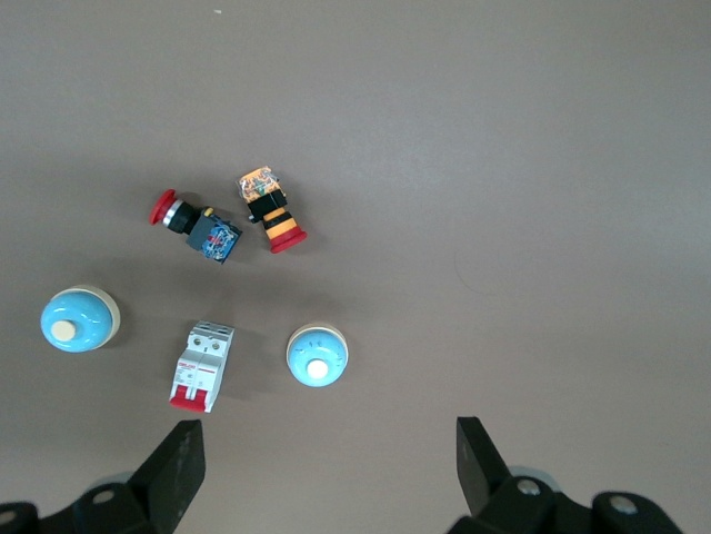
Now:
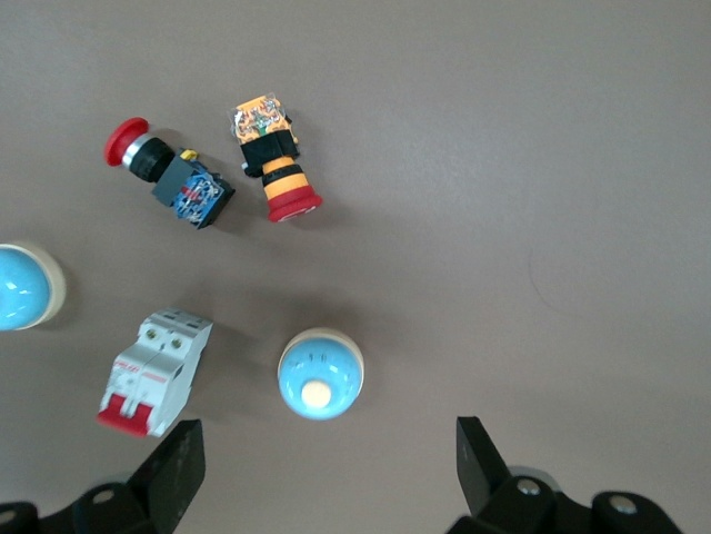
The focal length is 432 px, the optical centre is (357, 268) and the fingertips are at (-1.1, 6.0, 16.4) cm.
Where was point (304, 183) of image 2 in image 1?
[294, 224]
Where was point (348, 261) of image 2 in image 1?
[329, 274]
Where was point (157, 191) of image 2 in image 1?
[189, 241]
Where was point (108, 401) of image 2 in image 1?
[175, 390]
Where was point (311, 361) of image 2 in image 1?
[311, 347]
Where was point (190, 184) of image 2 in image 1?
[213, 233]
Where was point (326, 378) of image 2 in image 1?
[323, 357]
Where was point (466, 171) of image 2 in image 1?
[404, 203]
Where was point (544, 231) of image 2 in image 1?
[463, 238]
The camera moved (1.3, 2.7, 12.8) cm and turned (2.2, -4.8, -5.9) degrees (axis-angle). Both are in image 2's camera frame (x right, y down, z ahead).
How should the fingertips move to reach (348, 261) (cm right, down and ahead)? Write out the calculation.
Match in image 1: (329, 274)
Lens distortion: small
Corrected for the turn = (329, 274) rotated by (-2.2, 4.8, 5.9) degrees = (364, 290)
Disparity in y = 290 − 261 = 29 px
Pixels from centre = 290 − 268 = 22 px
Depth = (focal length × move down − pixels from centre × move ahead) / disparity = (432 × 2.7 − 22 × 12.8) / 29 = (1166.4 − 281.6) / 29 = 884.8 / 29 = 30.5 cm
Right of the camera = (x − centre x) × depth / focal length = (348 − 357) × 30.5 / 432 = -0.6 cm
Down from the camera = (y − centre y) × depth / focal length = (261 − 268) × 30.5 / 432 = -0.5 cm
From the fingertips = (right, down, depth) − fingertips = (-0.6, -0.5, 30.5) − (-1.1, 6.0, 16.4) = (0.5, -6.5, 14.1) cm
Between the fingers? no
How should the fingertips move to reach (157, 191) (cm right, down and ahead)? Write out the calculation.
Match in image 1: (189, 241)
Lens distortion: small
Corrected for the turn = (189, 241) rotated by (-2.2, 4.8, 5.9) degrees = (232, 243)
Disparity in x = 232 − 157 = 75 px
Pixels from centre = 232 − 357 = -125 px
Depth = (focal length × move right − pixels from centre × move ahead) / disparity = (432 × 1.3 − (-125) × 12.8) / 75 = (561.6 − (-1600)) / 75 = 2161.6 / 75 = 28.8 cm
Right of the camera ≈ -13.5 cm
Down from the camera ≈ -5.2 cm
From the fingertips = (right, down, depth) − fingertips = (-13.5, -5.2, 28.8) − (-1.1, 6.0, 16.4) = (-12.4, -11.2, 12.4) cm
Between the fingers? no
